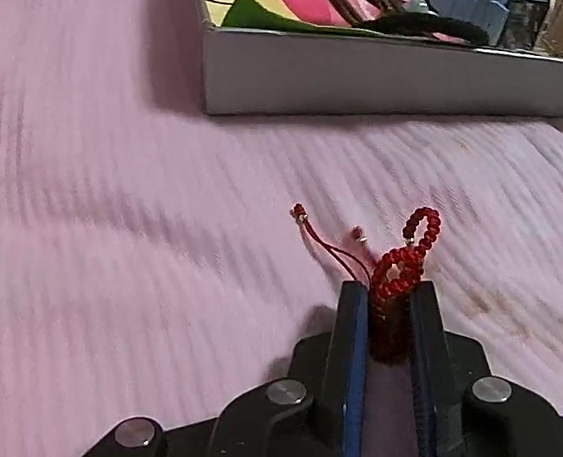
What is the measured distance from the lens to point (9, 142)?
141 mm

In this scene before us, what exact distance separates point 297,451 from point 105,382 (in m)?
0.047

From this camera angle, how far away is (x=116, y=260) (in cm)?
12.0

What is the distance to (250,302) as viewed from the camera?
0.116 metres

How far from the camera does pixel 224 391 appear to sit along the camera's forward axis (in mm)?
100

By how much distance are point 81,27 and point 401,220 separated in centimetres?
15.0

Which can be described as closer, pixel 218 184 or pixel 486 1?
pixel 218 184

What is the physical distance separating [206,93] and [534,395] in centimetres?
12.7

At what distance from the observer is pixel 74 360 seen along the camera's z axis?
0.100 meters

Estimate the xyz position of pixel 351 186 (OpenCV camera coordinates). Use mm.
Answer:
(20, -12, 142)

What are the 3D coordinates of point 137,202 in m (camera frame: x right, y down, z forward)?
(-0.040, -0.006, 0.132)

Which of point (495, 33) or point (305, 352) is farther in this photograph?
point (495, 33)

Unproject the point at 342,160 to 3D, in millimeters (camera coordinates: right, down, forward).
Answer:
(19, -21, 149)

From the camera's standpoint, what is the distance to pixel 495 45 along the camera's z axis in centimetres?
18.7

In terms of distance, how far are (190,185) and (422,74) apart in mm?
86

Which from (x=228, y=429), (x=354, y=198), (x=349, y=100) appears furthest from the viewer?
(x=349, y=100)

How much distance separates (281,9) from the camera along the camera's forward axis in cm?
20.6

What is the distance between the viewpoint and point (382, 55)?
0.484 feet

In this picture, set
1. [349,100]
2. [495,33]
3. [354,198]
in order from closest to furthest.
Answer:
1. [354,198]
2. [349,100]
3. [495,33]

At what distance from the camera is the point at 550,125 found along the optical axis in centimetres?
18.2

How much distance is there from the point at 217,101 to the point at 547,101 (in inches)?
5.23

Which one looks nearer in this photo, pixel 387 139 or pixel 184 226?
pixel 184 226

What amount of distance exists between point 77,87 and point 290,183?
85 mm
